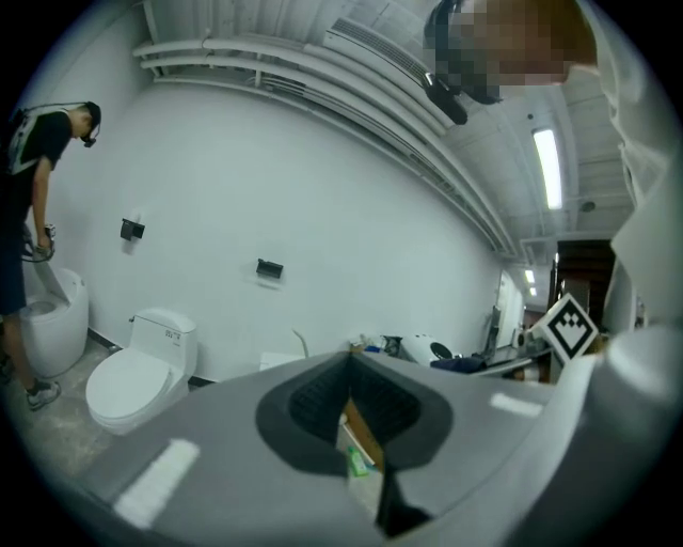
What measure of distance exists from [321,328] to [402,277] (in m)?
0.952

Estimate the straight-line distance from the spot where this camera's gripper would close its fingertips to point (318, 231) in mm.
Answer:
1211

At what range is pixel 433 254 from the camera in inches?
72.73

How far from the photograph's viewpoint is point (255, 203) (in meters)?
1.032

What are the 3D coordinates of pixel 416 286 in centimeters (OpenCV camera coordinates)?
(79.0, 15.8, 170.9)

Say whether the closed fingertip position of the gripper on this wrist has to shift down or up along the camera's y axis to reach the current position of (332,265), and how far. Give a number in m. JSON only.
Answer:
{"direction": "up", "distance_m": 0.113}

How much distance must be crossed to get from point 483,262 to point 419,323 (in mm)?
2155

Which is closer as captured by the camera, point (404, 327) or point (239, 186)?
point (239, 186)

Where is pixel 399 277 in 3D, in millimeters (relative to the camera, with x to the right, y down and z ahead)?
(545, 46, 1591)

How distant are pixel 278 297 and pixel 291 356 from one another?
0.447 m

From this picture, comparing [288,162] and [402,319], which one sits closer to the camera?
[288,162]

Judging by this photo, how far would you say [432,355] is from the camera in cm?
90.4

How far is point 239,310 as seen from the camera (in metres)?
1.021

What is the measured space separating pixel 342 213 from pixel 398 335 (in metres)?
1.357

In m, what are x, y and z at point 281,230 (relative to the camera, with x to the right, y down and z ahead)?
(-0.483, -0.316, 1.120)

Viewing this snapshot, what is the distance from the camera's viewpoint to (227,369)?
0.970 metres

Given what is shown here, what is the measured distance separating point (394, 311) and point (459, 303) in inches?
56.07

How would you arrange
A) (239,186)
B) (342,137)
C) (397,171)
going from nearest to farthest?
1. (239,186)
2. (342,137)
3. (397,171)

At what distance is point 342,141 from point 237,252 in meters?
1.363

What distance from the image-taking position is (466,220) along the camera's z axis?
7.326 ft

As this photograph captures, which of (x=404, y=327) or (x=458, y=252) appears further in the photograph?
(x=458, y=252)

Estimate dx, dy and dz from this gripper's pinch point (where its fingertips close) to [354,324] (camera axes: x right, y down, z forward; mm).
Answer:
(69, 408, 1285)

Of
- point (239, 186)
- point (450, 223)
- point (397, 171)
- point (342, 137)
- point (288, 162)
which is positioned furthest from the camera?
point (450, 223)

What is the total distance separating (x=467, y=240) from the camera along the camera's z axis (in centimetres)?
226.3

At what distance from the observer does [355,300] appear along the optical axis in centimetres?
139.0

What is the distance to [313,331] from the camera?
125.1 centimetres

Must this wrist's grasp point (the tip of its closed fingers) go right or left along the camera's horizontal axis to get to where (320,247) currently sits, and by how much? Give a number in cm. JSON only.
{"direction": "left", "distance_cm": 21.0}
